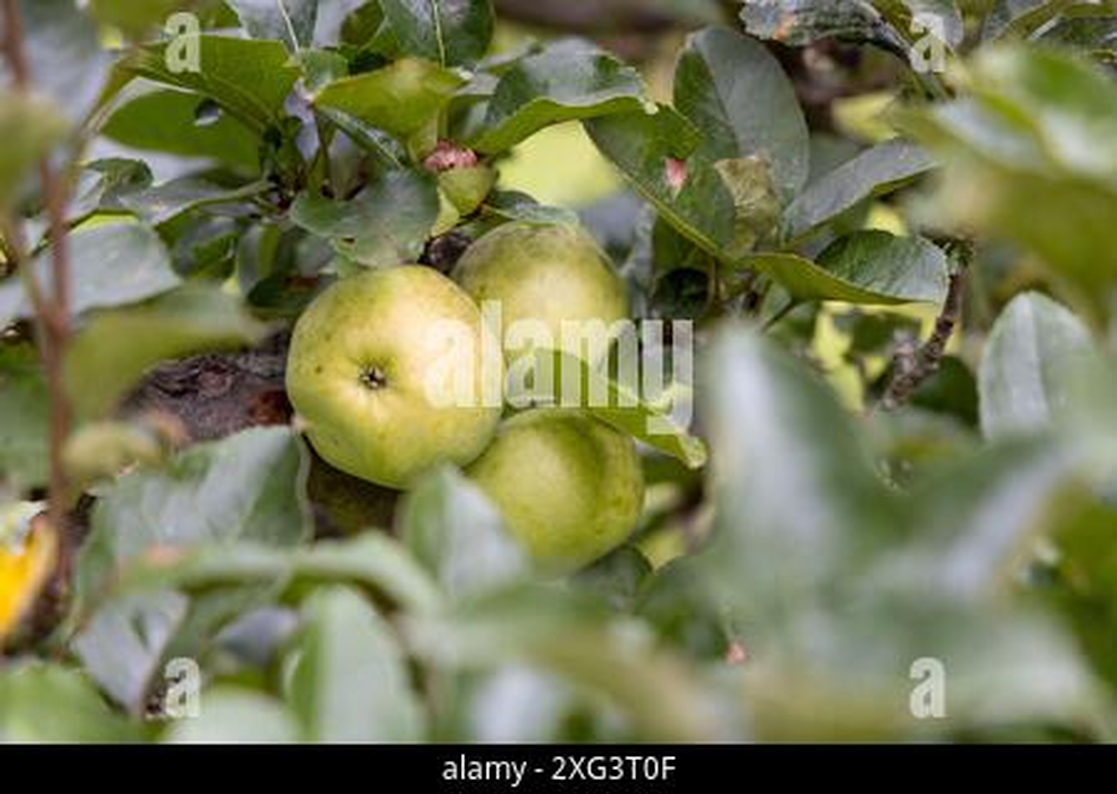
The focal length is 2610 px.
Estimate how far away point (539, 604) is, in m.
0.577
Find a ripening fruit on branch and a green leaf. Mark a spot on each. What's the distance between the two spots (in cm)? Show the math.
Ripening fruit on branch: at (395, 375), depth ≈ 82.9 cm
Green leaf: at (291, 569), depth ≈ 64.8 cm
Gap across the image ≈ 5.2 cm
Depth gap = 82.9 − 64.8 = 18.1 cm
Straight-line distance = √(gap across the image² + depth gap²) = √(5.2² + 18.1²) = 18.8 cm
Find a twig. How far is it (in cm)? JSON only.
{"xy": [929, 353], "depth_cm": 93.3}
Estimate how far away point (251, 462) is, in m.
0.731
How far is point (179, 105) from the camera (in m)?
1.047
